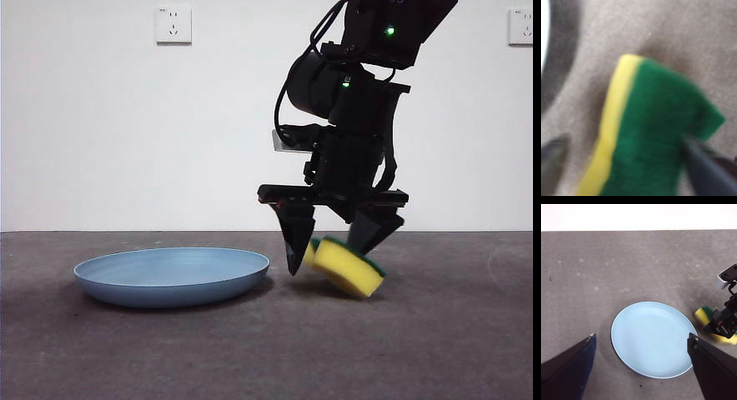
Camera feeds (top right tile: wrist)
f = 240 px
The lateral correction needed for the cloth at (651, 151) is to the right.
